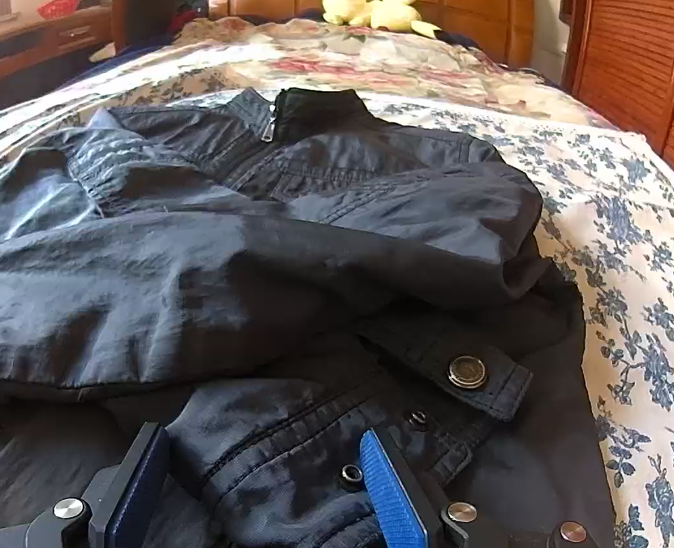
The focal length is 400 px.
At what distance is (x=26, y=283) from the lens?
141mm

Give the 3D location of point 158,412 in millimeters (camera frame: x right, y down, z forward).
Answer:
(-56, 44, 114)

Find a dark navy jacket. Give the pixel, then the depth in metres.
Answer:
(243, 260), 0.140 metres

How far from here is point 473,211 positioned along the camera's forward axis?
0.195 meters

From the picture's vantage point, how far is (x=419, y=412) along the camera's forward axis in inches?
5.36

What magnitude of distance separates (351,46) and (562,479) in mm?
1416

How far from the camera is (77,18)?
3.987 feet

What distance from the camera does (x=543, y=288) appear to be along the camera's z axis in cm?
20.6

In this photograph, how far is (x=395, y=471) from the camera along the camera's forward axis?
87mm

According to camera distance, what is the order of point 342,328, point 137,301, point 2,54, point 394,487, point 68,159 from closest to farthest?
1. point 394,487
2. point 137,301
3. point 342,328
4. point 68,159
5. point 2,54

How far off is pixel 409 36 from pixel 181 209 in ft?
4.587

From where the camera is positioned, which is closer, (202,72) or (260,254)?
(260,254)

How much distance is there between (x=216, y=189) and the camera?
0.958 ft

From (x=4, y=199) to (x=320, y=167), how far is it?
28.2cm

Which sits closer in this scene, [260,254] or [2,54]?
[260,254]

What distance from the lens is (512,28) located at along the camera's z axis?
141.0cm

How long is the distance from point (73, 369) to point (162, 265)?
5.2 centimetres

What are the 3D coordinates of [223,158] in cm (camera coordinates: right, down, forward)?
(-10.1, -10.9, 35.2)
